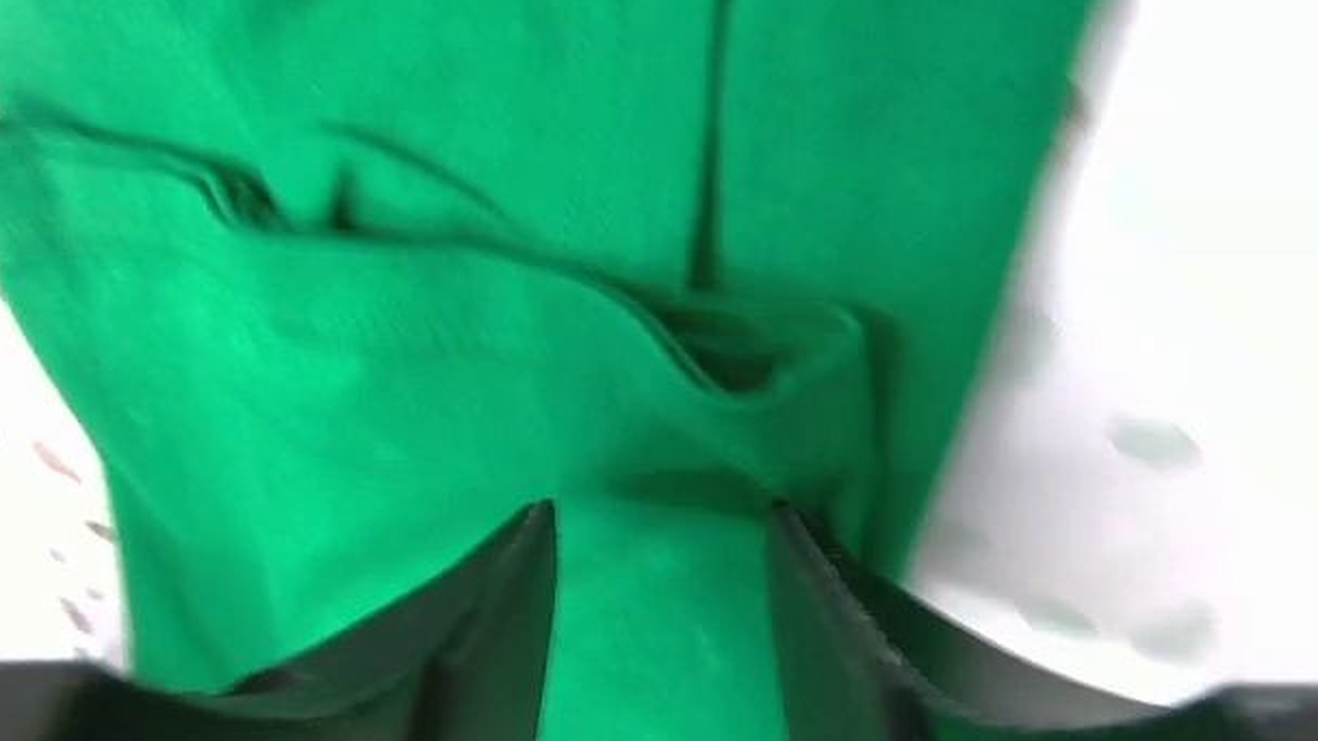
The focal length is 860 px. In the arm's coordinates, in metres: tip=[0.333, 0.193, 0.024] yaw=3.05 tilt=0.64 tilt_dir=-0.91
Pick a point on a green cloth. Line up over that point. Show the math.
Green cloth: pixel (406, 211)
Where the gripper would land: (678, 503)
Error right in the image ≈ -0.054 m
Error up in the image ≈ 0.048 m
Image right, in the arm's axes = (cos(yaw), sin(yaw)) = (cos(3.05), sin(3.05)) = (-0.996, 0.091)
Image up, in the arm's axes = (-sin(yaw), cos(yaw)) = (-0.091, -0.996)
Move = error right · image right + error up · image up = -0.054 · (-0.996, 0.091) + 0.048 · (-0.091, -0.996) = (0.049, -0.053) m
Target = tip + move = (0.333, 0.193) + (0.049, -0.053) = (0.382, 0.140) m
Length of the move = √(0.049² + (-0.053)²) = 0.072 m
Lined up before the move (within 0.02 m)? 0.072 ≥ 0.02, so no
